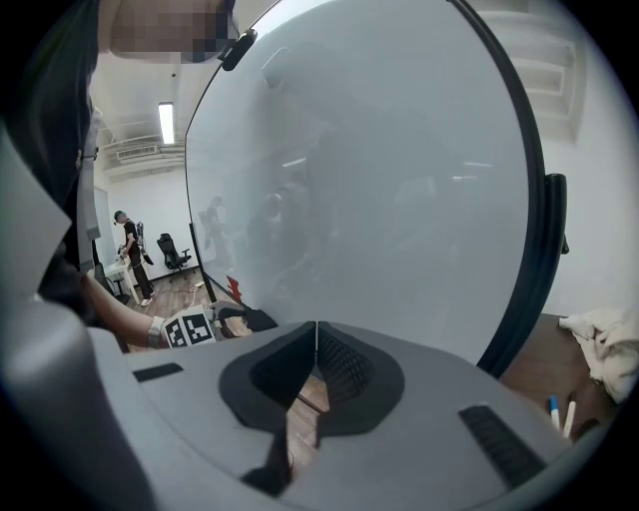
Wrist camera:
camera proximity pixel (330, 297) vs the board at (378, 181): the board at (378, 181)
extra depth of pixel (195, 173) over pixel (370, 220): 38cm
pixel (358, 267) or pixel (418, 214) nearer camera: pixel (418, 214)
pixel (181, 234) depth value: 282cm
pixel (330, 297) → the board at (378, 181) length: 17cm
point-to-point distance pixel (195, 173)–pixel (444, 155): 87cm
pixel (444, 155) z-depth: 10cm
